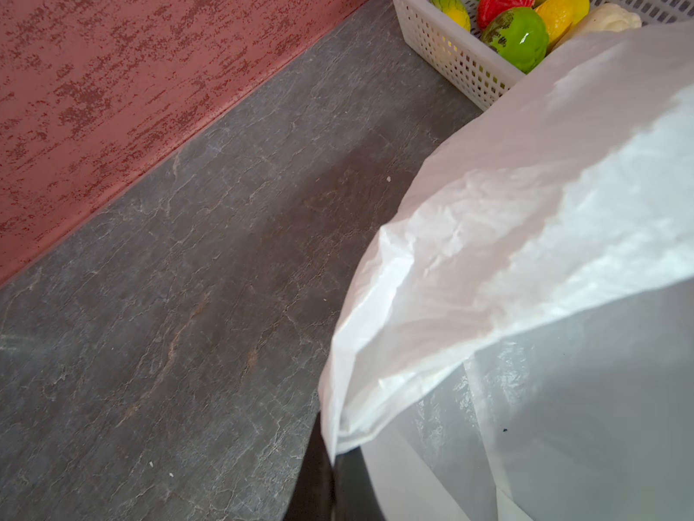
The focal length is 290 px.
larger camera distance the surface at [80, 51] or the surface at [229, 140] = The surface at [229, 140]
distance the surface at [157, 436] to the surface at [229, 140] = 40 centimeters
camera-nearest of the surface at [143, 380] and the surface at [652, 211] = The surface at [652, 211]
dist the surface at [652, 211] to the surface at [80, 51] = 53 centimeters
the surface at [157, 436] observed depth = 33 centimeters
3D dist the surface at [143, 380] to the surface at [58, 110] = 35 centimeters
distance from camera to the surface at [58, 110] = 36 centimeters
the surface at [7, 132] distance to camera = 35 centimeters
